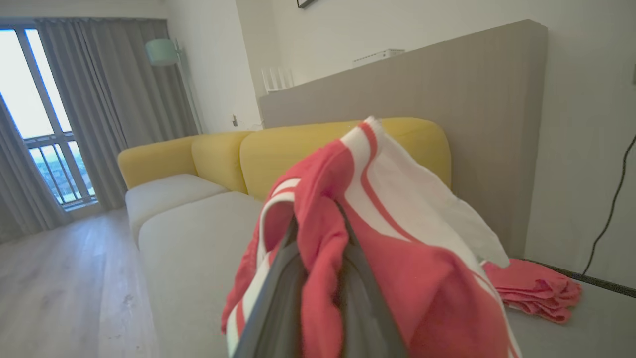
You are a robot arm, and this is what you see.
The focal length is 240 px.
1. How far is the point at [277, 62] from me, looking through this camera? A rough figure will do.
6 ft
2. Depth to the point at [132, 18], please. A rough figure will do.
9 ft
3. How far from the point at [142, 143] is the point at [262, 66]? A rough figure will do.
7 ft
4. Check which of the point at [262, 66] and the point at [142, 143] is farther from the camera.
the point at [142, 143]
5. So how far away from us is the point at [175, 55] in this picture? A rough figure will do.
8 ft
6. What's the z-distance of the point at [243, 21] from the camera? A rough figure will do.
5 ft
